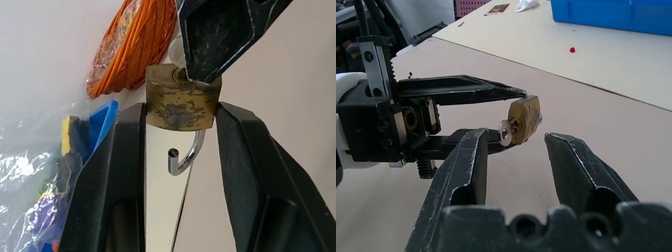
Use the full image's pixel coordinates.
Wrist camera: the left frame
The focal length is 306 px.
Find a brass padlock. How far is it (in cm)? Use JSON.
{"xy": [182, 105], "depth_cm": 9.6}
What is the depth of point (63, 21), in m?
0.67
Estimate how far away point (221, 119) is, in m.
0.10
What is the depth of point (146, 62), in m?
0.48
